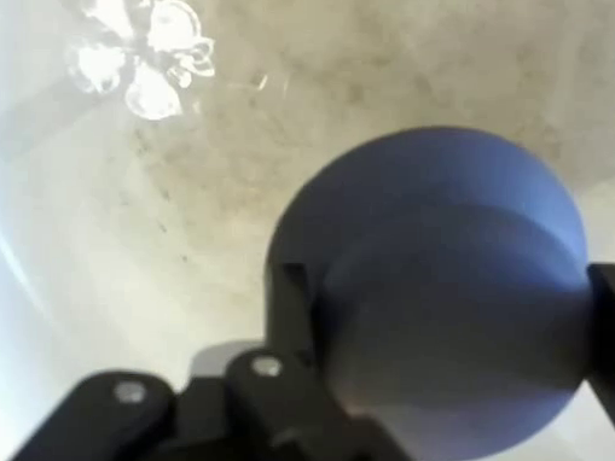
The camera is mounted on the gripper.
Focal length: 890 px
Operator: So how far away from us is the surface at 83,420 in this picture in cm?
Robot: 11 cm from the camera.
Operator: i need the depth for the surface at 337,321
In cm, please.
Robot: 16 cm or so.
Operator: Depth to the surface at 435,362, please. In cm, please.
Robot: Roughly 16 cm from the viewpoint.
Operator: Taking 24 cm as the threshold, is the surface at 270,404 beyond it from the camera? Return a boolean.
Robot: False
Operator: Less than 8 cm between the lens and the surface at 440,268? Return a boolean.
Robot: False
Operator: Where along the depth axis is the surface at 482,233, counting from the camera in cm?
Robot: Its depth is about 15 cm.
